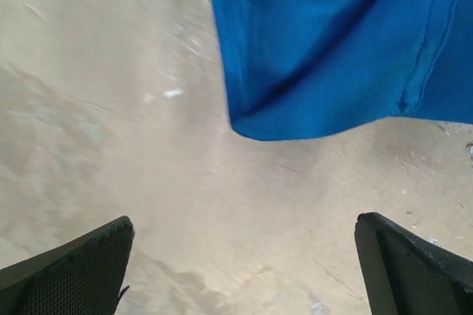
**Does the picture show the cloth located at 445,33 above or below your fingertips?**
Above

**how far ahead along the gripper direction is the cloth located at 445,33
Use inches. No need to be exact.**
Approx. 2 in

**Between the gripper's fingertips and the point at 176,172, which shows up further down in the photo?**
The gripper's fingertips

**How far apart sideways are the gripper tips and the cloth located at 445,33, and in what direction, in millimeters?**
Right: 75 mm

